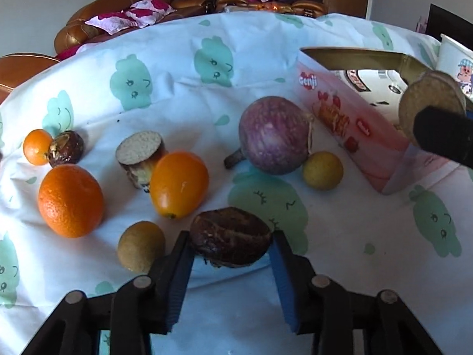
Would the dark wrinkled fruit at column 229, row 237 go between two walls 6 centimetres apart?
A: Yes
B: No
A
